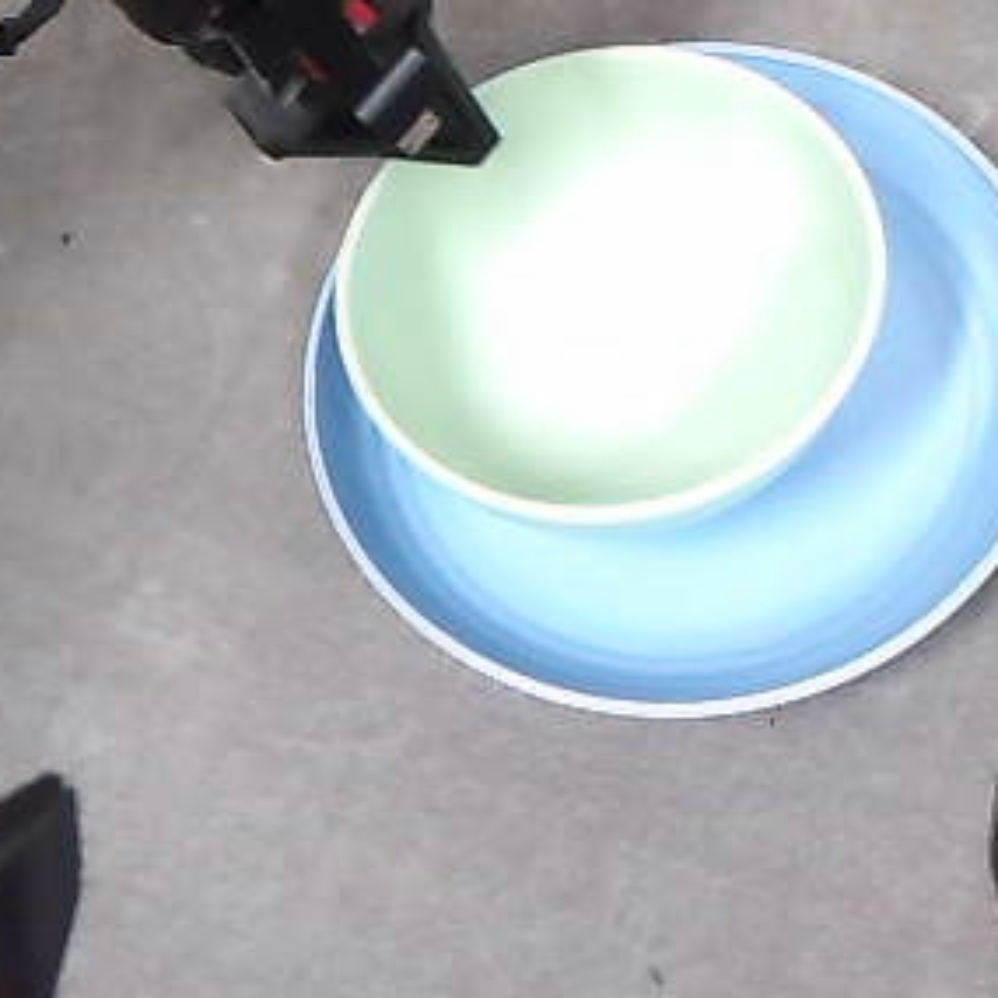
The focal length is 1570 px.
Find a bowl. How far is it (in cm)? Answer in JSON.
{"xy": [614, 274], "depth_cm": 44.0}
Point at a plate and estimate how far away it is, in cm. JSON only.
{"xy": [943, 484], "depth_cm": 41.1}
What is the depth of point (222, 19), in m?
0.35
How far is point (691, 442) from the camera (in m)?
0.41
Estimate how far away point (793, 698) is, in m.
0.37
